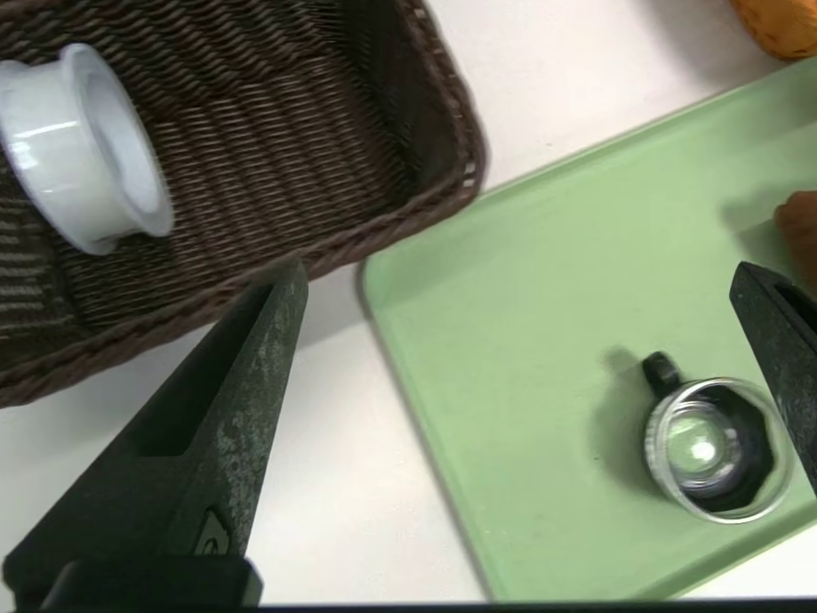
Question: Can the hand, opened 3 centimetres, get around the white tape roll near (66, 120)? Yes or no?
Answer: No

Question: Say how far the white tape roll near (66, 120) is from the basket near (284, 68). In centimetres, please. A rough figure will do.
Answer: 15

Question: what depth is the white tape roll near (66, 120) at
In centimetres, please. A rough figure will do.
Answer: 28

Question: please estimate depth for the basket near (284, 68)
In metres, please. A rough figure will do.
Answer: 0.39

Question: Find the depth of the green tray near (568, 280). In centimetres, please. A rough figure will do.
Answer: 38

